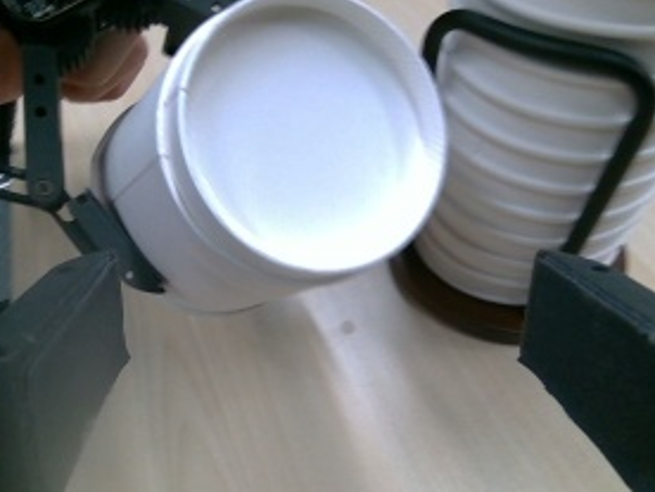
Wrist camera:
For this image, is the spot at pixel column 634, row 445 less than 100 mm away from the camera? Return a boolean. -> True
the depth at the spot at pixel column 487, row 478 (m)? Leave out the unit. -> 0.20
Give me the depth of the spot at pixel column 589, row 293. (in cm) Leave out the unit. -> 8
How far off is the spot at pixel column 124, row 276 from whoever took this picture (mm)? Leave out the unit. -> 151
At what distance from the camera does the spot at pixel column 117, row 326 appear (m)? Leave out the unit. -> 0.09
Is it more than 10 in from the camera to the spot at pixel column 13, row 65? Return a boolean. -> False
